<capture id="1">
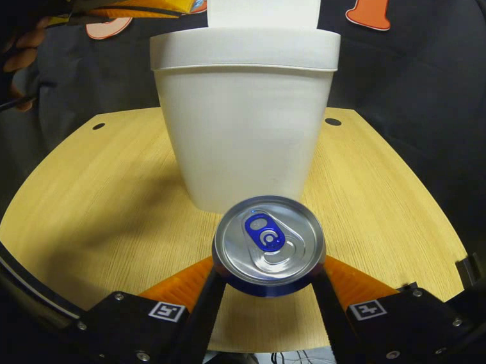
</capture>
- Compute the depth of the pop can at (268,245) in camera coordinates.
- 4.2 in or so.
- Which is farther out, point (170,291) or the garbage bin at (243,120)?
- That's the garbage bin at (243,120).
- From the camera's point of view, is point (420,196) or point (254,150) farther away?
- Probably point (420,196).
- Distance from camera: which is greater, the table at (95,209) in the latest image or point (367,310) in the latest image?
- The table at (95,209) in the latest image is more distant.
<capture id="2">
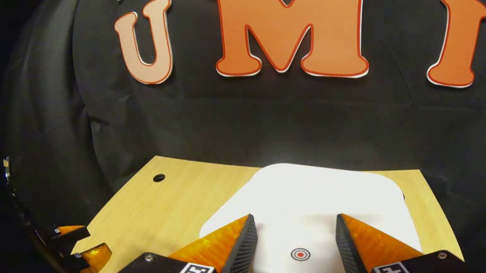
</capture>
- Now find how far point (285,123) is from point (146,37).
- 20.2 in or so.
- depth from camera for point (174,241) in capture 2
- Point (174,241) in capture 2 sits about 20.5 in away.
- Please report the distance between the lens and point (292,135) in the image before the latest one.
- Close to 9.0 in.
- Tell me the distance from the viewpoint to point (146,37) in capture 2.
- Estimated at 19.3 in.
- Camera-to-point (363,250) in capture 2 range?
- Around 3.1 in.
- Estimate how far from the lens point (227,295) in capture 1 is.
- Looks like 9.6 in.
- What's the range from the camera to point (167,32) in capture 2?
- Close to 17.9 in.
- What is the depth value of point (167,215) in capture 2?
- Depth: 24.6 in.
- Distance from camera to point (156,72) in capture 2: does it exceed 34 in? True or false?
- false
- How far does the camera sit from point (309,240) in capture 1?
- It's roughly 4.3 in from the lens.
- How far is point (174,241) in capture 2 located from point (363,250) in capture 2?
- Estimated: 23.7 in.
